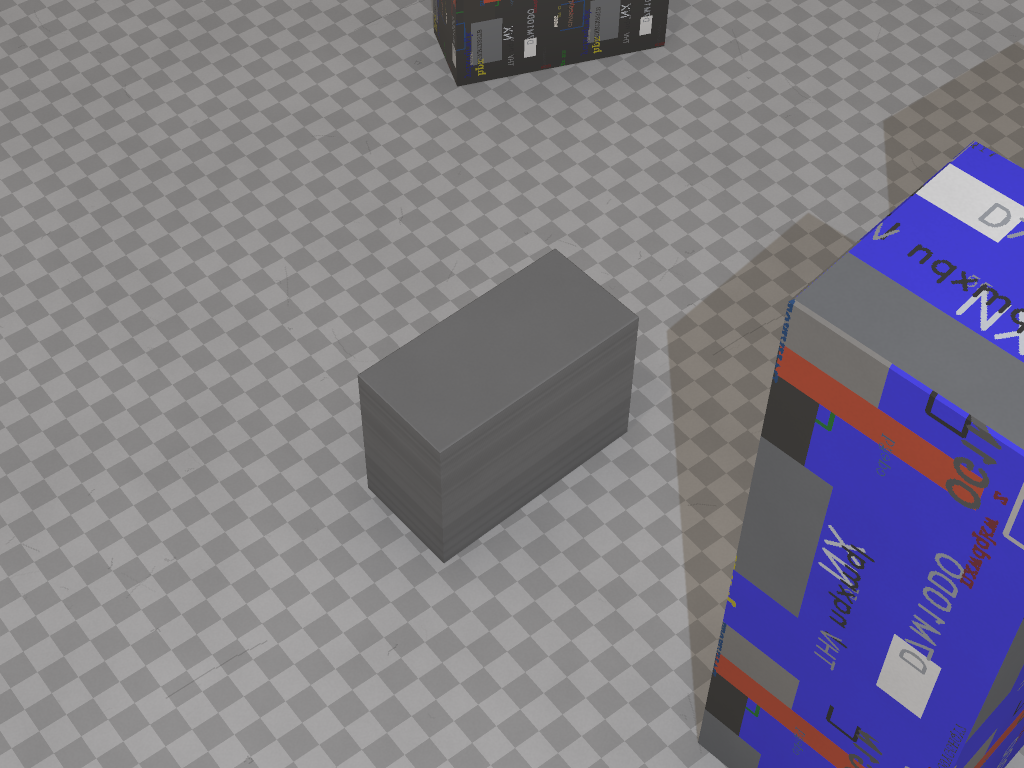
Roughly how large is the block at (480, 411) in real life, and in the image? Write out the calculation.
Real size ~ 10.6 cm
Edges: (371, 490), (625, 307)
Apparent size = sqrt((625 - 371)**2 + (490 - 307)**2) = 313 px
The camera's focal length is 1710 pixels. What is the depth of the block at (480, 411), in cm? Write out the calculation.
Distance = focal length * real size / apparent size = 1710 * 10.6 / 313 = 57.9 cm
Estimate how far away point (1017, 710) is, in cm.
46.2
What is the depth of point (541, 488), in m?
0.582
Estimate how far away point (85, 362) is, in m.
0.620
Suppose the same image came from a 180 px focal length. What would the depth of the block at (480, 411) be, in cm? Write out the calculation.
Distance = focal length * real size / apparent size = 180 * 10.6 / 313 = 6.1 cm
